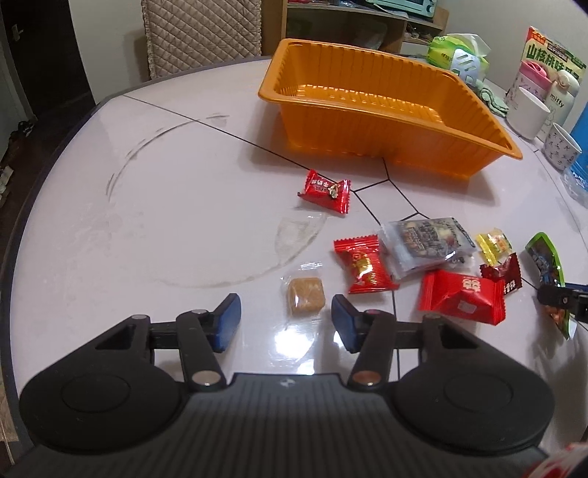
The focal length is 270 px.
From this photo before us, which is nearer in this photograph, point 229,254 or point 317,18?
point 229,254

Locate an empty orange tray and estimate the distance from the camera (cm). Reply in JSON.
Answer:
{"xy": [459, 107], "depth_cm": 30.3}

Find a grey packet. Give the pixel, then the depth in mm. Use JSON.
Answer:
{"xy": [422, 244], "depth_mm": 180}

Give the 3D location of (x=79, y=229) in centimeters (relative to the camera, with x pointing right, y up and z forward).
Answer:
(-19.1, 0.3, 20.0)

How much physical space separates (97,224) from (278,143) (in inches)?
7.71

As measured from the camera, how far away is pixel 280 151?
0.876ft

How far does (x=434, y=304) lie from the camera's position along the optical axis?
0.17 m

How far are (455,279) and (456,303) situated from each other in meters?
0.02

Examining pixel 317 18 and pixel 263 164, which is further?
pixel 317 18

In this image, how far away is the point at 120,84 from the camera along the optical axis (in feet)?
3.12

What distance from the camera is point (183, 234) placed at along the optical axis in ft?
0.67

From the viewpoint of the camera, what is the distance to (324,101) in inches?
7.95

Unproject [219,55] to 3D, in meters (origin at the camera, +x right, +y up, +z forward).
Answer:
(-0.257, 0.665, 0.856)

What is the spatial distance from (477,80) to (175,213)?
1.995 feet

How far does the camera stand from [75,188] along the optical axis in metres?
0.23

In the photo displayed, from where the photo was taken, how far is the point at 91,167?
247 millimetres

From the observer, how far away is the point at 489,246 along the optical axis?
20.4 centimetres

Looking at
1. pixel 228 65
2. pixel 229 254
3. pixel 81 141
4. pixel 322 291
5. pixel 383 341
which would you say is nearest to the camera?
pixel 383 341

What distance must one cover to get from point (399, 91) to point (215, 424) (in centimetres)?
43.8
